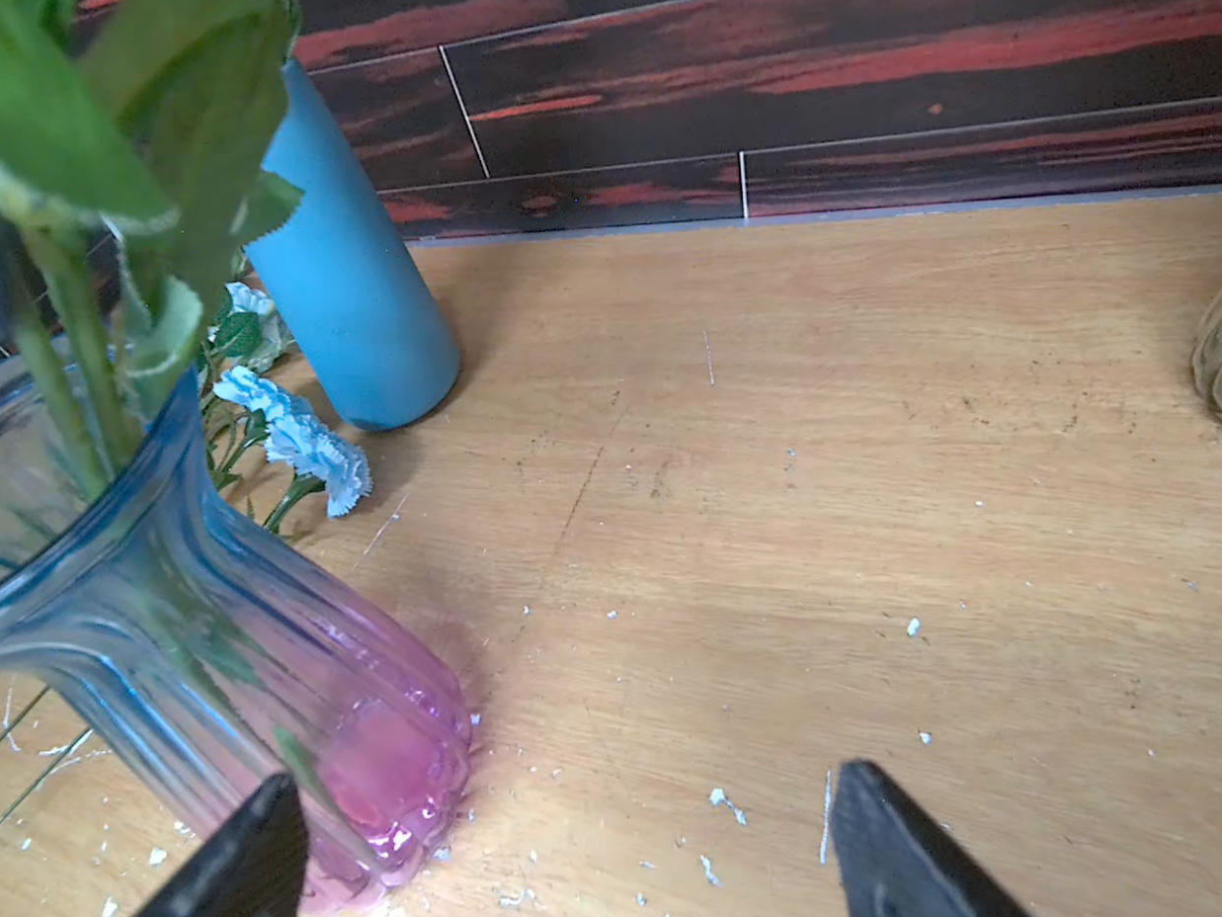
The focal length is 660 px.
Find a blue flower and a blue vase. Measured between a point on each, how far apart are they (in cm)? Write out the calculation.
Blue flower: pixel (303, 444), depth: about 40.1 cm
Blue vase: pixel (337, 267), depth: about 40.2 cm
Gap across the image: about 10.2 cm
Depth gap = 40.2 - 40.1 = 0.1 cm
Straight-line distance = sqrt(gap across the image^2 + depth gap^2) = sqrt(10.2^2 + 0.1^2) = 10.2 cm
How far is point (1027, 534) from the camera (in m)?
0.31
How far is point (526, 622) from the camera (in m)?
0.35
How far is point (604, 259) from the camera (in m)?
0.55
